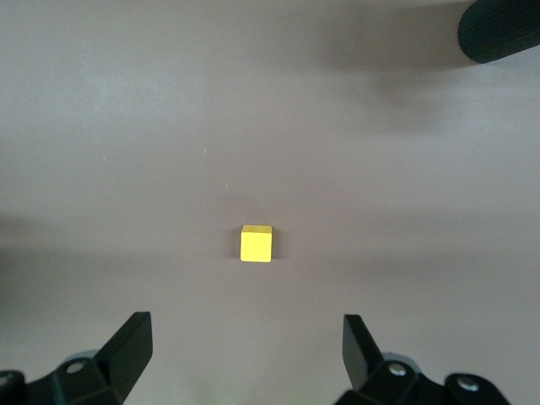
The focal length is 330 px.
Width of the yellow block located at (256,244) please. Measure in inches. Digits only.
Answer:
2.0
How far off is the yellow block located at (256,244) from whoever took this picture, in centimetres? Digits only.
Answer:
52.8
